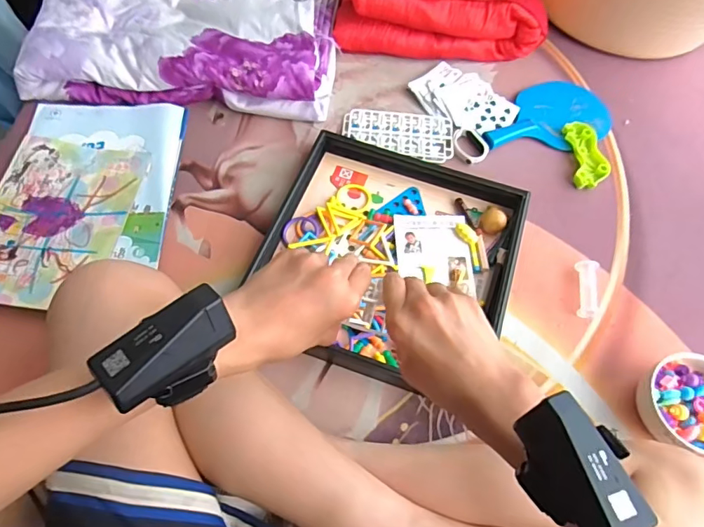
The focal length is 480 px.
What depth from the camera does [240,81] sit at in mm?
666

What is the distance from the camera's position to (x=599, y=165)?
2.243 feet

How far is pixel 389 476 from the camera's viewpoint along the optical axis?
448mm

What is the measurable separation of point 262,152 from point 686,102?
0.685 meters

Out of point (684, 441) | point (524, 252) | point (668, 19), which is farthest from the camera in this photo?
point (668, 19)

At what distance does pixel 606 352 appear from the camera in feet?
1.863

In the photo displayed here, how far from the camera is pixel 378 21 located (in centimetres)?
73.8

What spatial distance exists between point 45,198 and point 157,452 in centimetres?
39.7

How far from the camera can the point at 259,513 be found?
1.408 feet

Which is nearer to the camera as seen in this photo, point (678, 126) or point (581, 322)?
point (581, 322)

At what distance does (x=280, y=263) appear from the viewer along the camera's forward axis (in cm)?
33.8

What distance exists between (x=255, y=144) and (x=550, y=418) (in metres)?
0.567

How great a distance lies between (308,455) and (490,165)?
0.473 metres

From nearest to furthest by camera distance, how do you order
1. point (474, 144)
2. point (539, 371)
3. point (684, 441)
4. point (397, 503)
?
point (397, 503)
point (684, 441)
point (539, 371)
point (474, 144)

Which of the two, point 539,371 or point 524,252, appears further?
point 524,252

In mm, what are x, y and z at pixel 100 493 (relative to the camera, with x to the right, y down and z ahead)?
(-186, 171, 354)

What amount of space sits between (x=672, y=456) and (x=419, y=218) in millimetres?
365

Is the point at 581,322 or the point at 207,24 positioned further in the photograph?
the point at 207,24

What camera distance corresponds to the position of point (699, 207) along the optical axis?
658mm

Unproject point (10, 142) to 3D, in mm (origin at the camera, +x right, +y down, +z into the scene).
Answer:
(-462, -164, 646)

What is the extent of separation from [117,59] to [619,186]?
0.735 meters

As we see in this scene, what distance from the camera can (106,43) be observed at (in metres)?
0.678

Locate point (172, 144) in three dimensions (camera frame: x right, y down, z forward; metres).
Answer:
(-0.251, -0.167, 0.667)
